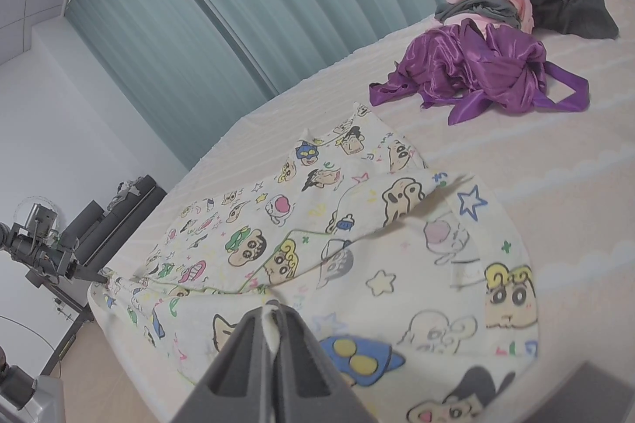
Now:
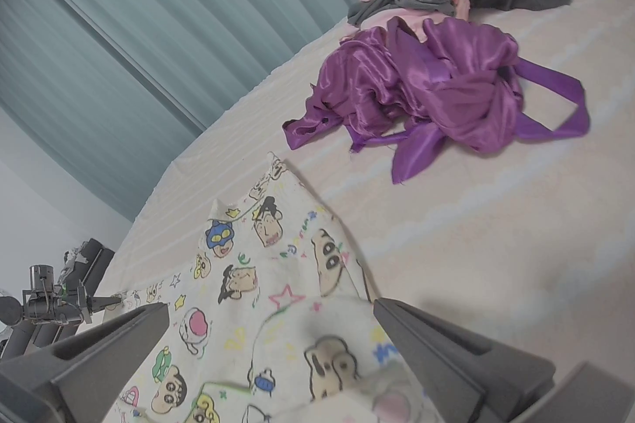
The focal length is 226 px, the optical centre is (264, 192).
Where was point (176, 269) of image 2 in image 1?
[257, 181]
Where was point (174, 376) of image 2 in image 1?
[256, 236]
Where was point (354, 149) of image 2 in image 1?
[423, 106]
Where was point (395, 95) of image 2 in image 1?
[459, 70]
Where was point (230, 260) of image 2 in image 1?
[315, 167]
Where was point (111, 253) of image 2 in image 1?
[164, 190]
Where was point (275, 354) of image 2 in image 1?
[359, 200]
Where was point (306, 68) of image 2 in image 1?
[390, 51]
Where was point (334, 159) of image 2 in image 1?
[407, 111]
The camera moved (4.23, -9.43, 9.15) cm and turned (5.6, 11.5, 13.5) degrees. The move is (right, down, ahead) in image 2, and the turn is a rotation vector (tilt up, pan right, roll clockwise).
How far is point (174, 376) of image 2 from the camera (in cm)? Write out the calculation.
Same point in image 1: (256, 236)
Lens distortion: too large to triangulate
Depth by eye ≈ 17.9 cm
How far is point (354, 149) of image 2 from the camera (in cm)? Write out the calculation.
Same point in image 1: (423, 106)
Lens distortion: too large to triangulate
Depth by eye ≈ 23.6 cm
